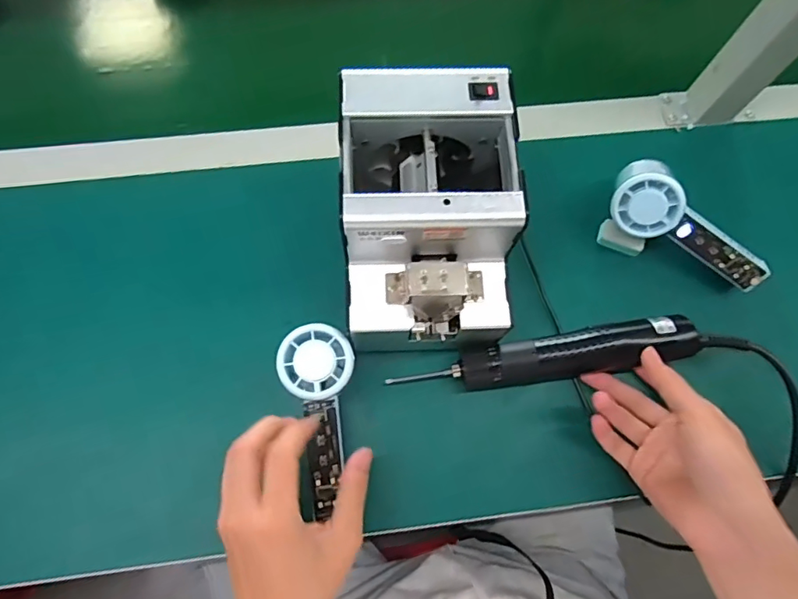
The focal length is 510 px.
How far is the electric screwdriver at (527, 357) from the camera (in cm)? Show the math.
Edges: (386, 384), (697, 329)
Actual span parallel to the image plane ≈ 26.7 cm
Apparent span = √((697 - 386)² + (384 - 329)²) = 316 px
Depth = focal length · actual span / apparent span = 510 · 26.7 / 316 = 43.1 cm
